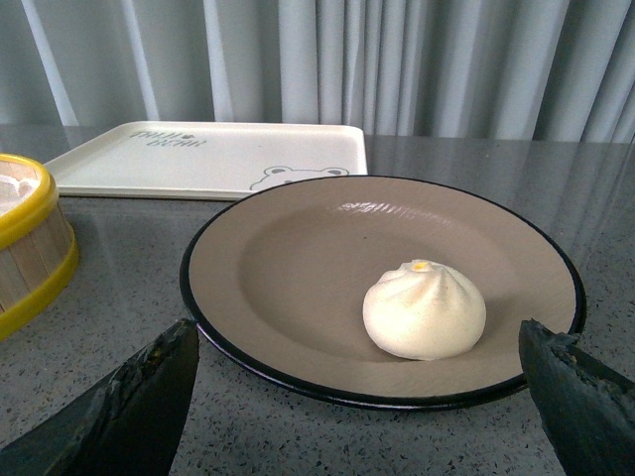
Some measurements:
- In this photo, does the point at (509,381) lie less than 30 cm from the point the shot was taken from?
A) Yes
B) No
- A
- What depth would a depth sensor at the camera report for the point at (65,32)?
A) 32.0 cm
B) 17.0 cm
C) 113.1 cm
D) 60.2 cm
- D
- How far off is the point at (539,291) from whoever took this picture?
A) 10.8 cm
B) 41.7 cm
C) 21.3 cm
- C
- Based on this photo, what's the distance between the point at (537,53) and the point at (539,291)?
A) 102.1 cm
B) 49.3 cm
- B
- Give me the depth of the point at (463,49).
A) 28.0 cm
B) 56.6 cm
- B
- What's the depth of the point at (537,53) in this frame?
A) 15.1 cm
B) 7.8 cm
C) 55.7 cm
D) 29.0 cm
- C
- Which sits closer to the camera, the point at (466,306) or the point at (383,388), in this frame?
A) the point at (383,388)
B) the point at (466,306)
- A
